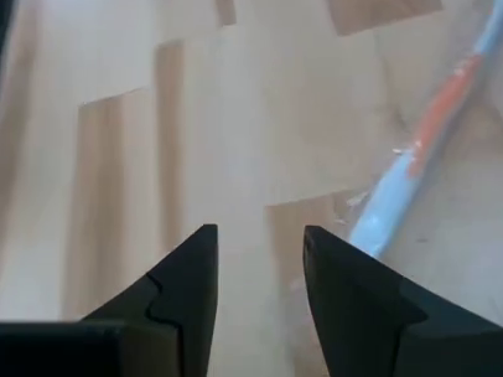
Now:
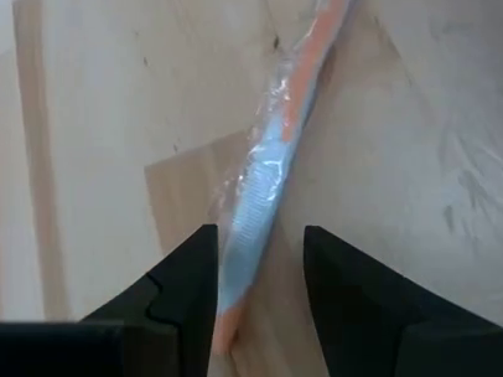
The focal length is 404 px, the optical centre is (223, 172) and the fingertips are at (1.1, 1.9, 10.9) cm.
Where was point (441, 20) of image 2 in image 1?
out of view
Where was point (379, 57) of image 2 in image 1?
[495, 139]
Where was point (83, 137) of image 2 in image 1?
[210, 172]
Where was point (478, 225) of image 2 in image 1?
out of view
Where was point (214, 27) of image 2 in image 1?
[340, 95]
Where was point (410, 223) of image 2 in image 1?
out of view
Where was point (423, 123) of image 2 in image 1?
out of view
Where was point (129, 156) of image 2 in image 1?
[251, 194]
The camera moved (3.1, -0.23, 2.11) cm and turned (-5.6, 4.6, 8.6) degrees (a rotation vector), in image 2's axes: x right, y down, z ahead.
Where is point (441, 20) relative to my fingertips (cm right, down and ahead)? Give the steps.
In image 1: out of view, so can't triangulate
Depth ~ 12.3 cm
Right of the camera = (x - centre x) * depth / focal length = (441 - 223) * 12.3 / 404 = 6.6 cm
Down from the camera = (y - centre y) * depth / focal length = (20 - 172) * 12.3 / 404 = -4.6 cm
From the fingertips = (right, down, depth) - fingertips = (6.6, -4.6, 12.3) - (1.1, 1.9, 10.9) = (5.5, -6.5, 1.4) cm
If I closed now, would that point be between the fingertips? no
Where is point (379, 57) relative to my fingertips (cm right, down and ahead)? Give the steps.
In image 1: (495, 139)
Lens distortion: small
Corrected for the turn = (495, 139) rotated by (5.6, -4.6, -8.6) degrees = (444, 65)
Disparity in x = 444 - 379 = 65 px
Pixels from centre = 444 - 223 = 221 px
Depth = (focal length * move right - pixels from centre * move ahead) / disparity = (404 * 3.1 - 221 * 2.11) / 65 = (1252.4 - 466.31) / 65 = 786.09 / 65 = 12.1 cm
Right of the camera = (x - centre x) * depth / focal length = (379 - 223) * 12.1 / 404 = 4.7 cm
Down from the camera = (y - centre y) * depth / focal length = (57 - 172) * 12.1 / 404 = -3.4 cm
From the fingertips = (right, down, depth) - fingertips = (4.7, -3.4, 12.1) - (1.1, 1.9, 10.9) = (3.6, -5.3, 1.2) cm
If I closed now, would that point be between the fingertips? no
